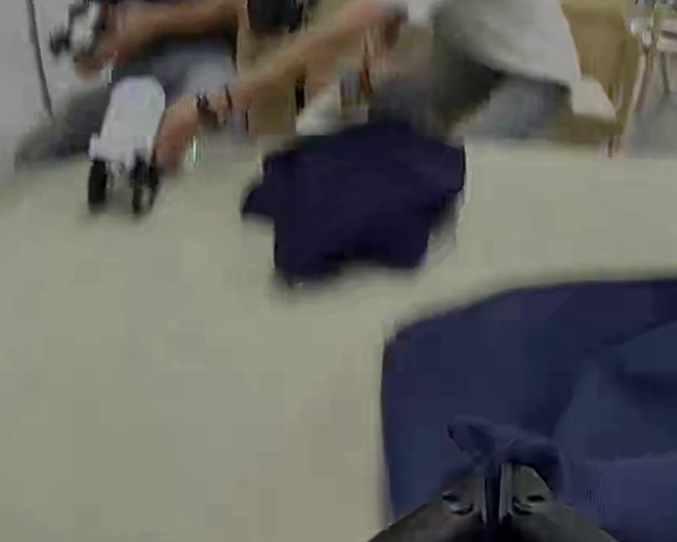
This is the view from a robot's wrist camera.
From where the picture was taken, the surface at 505,402 is about 320 millimeters away.
The distance between the lens and the surface at 505,159 is 726 millimeters.
Of the two, the surface at 139,296 and the surface at 447,25, the one nearest the camera is the surface at 139,296.
From the lens, the surface at 555,129 is about 1093 millimeters away.
Going straight from the surface at 505,402 to the surface at 505,159 covers 520 millimeters.
Looking at the surface at 653,273 and the surface at 266,501, what sits nearer the lens is the surface at 266,501.
The vector from the surface at 447,25 to the surface at 266,501 has a length of 1001 millimeters.
A string stretched from the surface at 555,129 to the surface at 653,273 would measure 790 millimeters.
